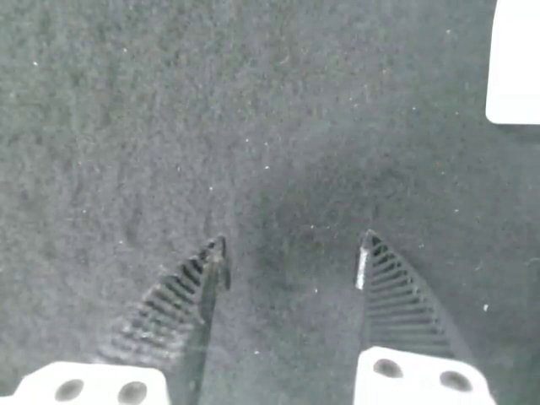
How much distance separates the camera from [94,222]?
0.448 feet

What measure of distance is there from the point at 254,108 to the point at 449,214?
0.250ft

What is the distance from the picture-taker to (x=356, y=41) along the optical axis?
0.128m

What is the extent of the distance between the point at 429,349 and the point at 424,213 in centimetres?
5.9

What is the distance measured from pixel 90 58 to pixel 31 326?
0.099 metres

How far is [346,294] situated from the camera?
5.32 inches

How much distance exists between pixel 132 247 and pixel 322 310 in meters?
0.071

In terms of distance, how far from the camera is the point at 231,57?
0.130 meters

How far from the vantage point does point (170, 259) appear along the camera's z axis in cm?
13.7

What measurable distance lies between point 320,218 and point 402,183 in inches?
1.19

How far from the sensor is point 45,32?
13.1 cm

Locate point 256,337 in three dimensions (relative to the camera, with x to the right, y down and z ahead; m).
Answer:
(-0.003, 0.051, 0.138)

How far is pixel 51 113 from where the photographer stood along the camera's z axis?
0.439 feet

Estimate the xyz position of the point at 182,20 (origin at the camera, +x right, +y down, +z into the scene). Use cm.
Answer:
(-2.8, -5.9, 12.9)

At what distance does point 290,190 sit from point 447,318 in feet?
0.205

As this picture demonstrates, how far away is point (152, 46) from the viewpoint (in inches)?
5.14

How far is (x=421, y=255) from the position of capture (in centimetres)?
13.4

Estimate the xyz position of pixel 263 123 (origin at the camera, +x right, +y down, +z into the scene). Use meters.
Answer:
(-0.001, -0.025, 0.131)
